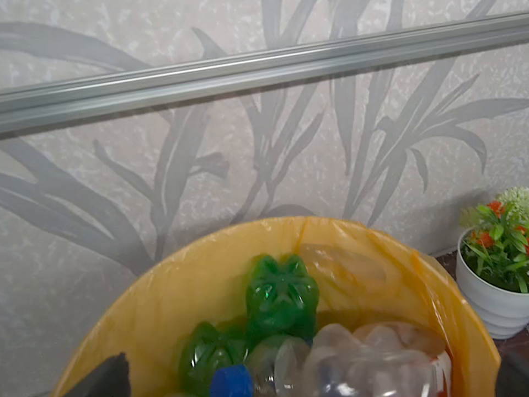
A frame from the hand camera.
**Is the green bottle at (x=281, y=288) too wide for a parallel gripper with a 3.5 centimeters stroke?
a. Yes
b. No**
a.

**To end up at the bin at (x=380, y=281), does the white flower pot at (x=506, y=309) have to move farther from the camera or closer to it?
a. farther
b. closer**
b.

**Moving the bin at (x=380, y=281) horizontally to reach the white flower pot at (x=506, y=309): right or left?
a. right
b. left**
a.

